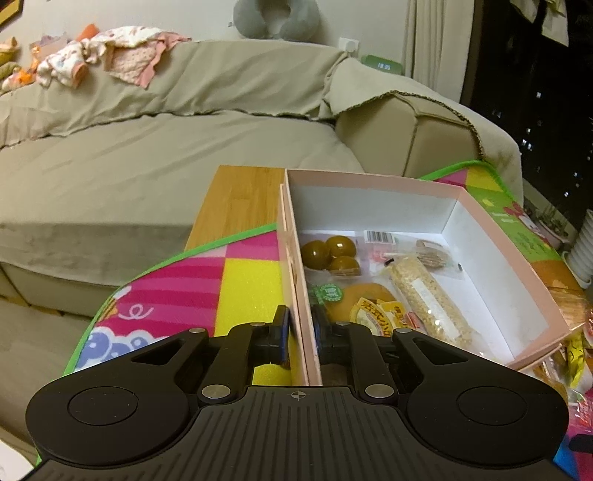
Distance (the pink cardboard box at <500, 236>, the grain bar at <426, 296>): 10.2 cm
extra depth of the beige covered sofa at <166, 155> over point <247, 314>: 37.0 cm
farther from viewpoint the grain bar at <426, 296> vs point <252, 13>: point <252, 13>
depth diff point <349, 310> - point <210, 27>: -64.5 cm
